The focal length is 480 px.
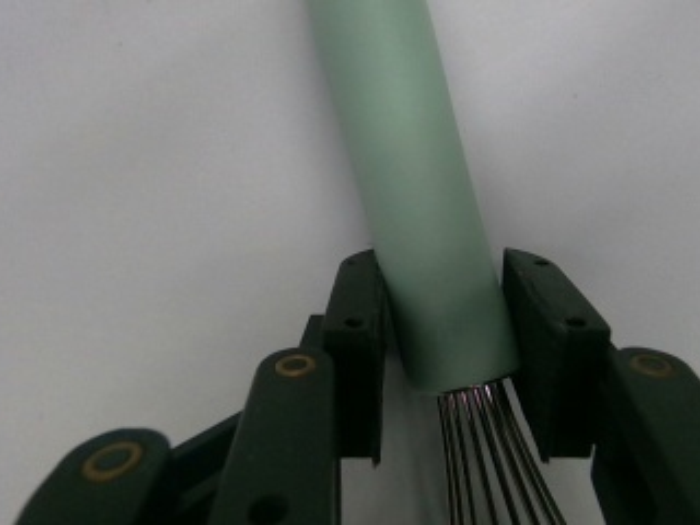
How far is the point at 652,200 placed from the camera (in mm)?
106

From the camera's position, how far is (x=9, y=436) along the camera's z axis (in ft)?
0.370

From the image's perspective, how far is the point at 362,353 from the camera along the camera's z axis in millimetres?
70

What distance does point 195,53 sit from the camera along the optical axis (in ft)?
0.380

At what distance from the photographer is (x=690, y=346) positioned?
103 millimetres

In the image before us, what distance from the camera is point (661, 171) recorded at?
4.19 inches

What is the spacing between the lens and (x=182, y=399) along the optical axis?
0.363 feet

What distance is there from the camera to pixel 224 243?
112 millimetres

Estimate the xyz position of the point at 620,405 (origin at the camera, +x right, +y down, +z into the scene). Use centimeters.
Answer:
(3.5, 1.9, 5.9)

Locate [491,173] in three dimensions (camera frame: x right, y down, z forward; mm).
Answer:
(34, -21, 110)

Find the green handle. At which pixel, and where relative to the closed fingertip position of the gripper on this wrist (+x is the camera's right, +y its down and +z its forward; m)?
(423, 187), offset (-0.009, -0.019, -0.034)

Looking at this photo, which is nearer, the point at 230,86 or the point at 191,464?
the point at 191,464

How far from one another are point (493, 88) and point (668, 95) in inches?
1.68

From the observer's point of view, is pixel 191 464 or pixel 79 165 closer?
pixel 191 464

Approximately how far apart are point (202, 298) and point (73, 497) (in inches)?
2.44

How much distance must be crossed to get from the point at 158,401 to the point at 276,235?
0.151 feet

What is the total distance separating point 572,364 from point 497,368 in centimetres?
1.3

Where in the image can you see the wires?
(488,460)
